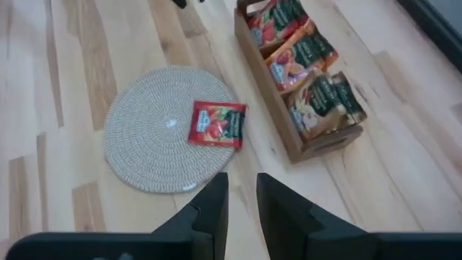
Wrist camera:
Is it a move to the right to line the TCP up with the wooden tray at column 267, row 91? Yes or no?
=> yes
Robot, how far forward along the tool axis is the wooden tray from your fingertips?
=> The axial distance from the jaws to the wooden tray is 24.1 centimeters.
